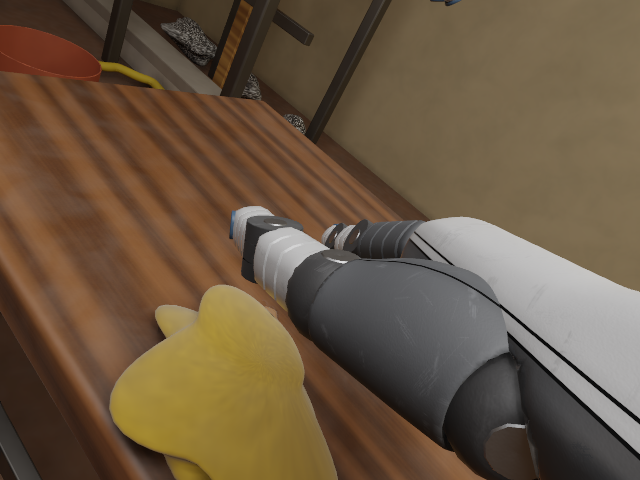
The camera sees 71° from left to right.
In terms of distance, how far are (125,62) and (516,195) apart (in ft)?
6.828

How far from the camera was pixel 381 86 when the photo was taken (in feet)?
8.504

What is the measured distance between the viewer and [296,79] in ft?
9.623

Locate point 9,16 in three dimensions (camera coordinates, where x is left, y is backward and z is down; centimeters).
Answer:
(141.7, -204.7, -102.0)

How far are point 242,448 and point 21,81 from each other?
0.518 m

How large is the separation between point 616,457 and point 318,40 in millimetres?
3001

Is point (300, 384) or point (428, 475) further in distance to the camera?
point (428, 475)

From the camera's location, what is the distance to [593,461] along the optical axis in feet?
0.234

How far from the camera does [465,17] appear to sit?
7.424 ft

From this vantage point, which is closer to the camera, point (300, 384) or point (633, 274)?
point (300, 384)

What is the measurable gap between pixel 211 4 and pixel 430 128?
1.947 m

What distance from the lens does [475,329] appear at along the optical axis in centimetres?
10.0

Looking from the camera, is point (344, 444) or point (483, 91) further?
point (483, 91)

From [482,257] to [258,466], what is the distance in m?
0.221

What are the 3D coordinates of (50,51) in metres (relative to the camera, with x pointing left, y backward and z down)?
(0.925, -1.539, -0.647)

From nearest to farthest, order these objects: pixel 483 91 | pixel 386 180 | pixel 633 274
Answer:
1. pixel 633 274
2. pixel 483 91
3. pixel 386 180

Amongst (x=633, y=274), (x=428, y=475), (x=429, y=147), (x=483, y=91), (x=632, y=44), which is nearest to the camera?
(x=428, y=475)

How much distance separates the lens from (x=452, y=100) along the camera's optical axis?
237.0cm

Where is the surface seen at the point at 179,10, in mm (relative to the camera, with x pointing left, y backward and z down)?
(1086, -3467, -1774)

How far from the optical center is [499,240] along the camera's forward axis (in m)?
0.130

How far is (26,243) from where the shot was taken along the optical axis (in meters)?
0.361

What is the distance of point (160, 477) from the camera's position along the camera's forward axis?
10.77 inches

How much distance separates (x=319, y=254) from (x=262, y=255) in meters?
0.032
